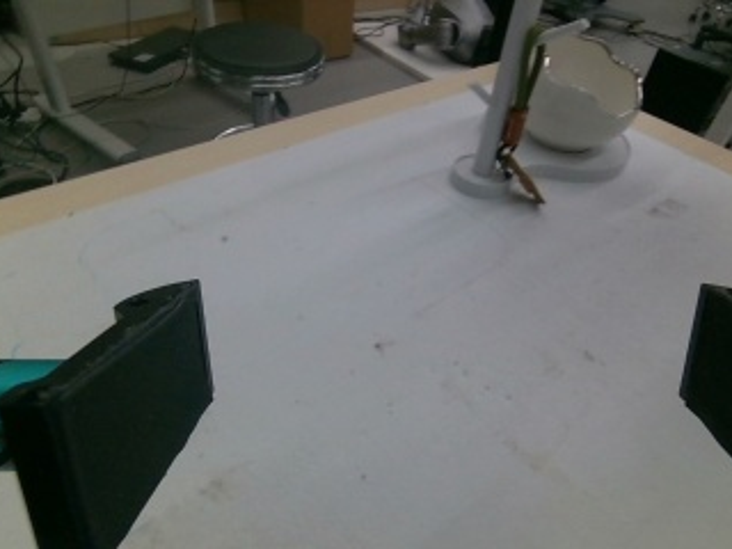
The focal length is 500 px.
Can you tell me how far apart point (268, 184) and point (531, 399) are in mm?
291

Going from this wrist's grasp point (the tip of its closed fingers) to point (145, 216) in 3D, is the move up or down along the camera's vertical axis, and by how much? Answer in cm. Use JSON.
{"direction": "up", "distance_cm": 5.4}

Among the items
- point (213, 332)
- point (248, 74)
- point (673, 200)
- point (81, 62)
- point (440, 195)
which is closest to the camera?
point (213, 332)

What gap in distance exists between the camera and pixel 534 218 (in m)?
0.450

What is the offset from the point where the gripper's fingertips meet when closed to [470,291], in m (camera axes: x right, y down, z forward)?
(0.063, 0.005, 0.261)

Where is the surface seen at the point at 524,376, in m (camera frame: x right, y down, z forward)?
(0.104, 0.067, 0.319)

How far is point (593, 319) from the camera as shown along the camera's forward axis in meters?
0.362

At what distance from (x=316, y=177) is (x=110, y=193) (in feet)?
0.581

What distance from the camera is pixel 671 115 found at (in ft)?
6.534

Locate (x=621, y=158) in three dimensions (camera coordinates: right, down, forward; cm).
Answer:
(27.9, -12.6, 52.4)

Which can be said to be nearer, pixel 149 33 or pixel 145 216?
pixel 145 216

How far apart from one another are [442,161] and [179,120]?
152.3 centimetres

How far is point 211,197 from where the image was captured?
433 mm

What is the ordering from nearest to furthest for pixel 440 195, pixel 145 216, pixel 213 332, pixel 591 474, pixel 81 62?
pixel 591 474 → pixel 213 332 → pixel 145 216 → pixel 440 195 → pixel 81 62

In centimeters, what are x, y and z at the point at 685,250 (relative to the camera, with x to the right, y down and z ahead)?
(29.2, -2.2, 43.5)

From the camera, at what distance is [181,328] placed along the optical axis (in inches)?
3.10

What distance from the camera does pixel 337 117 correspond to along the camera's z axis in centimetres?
56.5

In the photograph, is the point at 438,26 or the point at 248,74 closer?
the point at 248,74

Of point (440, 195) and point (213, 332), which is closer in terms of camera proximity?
point (213, 332)

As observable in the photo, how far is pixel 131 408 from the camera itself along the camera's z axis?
2.57 inches

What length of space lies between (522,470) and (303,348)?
151 mm

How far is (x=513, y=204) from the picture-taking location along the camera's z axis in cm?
46.4

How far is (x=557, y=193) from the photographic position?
1.588ft

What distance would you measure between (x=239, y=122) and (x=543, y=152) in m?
1.491

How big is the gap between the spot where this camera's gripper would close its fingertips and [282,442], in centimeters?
19.4

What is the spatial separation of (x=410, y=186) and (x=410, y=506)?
298mm

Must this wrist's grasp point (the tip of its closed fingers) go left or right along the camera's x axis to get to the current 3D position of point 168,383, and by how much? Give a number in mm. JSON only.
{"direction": "left", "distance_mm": 45}
